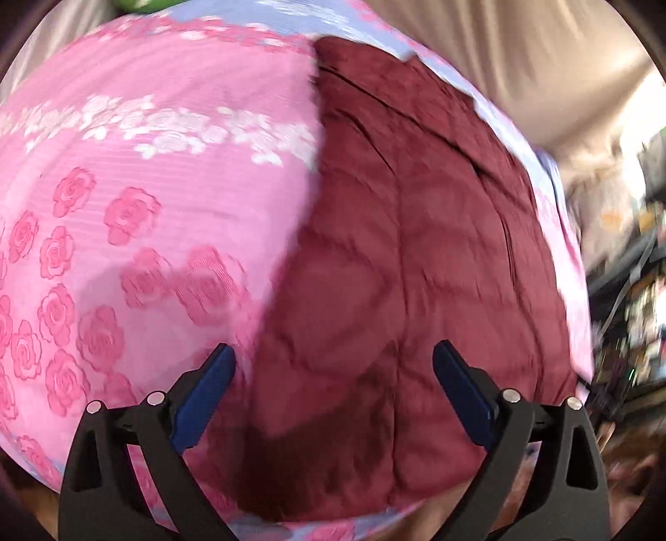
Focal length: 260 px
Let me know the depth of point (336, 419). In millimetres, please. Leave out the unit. 114
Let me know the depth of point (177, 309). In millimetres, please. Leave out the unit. 111
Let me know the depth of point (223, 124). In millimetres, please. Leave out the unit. 169
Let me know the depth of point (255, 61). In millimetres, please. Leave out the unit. 220
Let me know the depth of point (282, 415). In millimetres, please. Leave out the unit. 107
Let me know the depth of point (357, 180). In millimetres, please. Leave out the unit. 181
